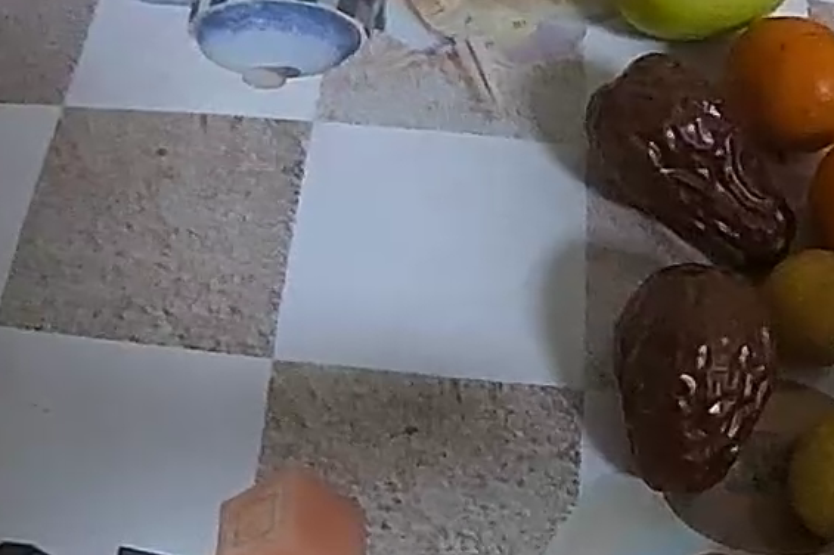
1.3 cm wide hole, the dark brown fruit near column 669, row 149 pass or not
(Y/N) N
